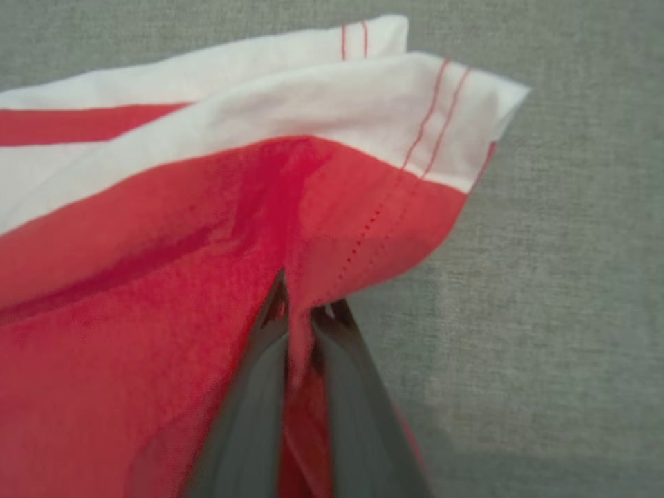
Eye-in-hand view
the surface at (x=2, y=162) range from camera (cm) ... 9.9
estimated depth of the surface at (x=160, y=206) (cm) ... 9.0
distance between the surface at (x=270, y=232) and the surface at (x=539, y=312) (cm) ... 7.7
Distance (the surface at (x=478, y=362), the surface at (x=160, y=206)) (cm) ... 9.8
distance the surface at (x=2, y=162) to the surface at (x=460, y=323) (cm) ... 15.2
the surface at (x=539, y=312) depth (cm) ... 10.1
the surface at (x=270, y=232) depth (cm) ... 9.8
